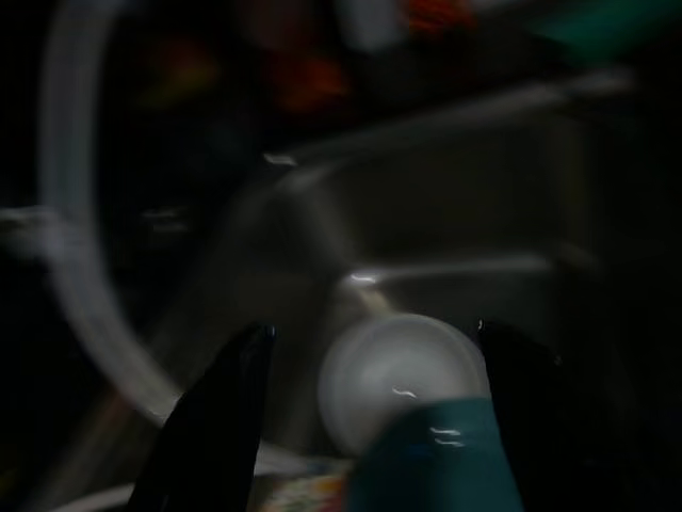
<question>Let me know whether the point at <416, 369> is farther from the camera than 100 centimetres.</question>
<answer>no</answer>
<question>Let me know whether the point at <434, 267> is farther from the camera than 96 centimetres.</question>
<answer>no</answer>
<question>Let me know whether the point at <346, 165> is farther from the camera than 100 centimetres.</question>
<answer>no</answer>
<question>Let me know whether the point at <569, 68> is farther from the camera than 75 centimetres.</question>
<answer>no</answer>
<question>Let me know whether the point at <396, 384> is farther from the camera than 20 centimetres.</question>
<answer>yes</answer>
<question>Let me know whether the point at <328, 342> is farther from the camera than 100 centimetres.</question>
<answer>no</answer>
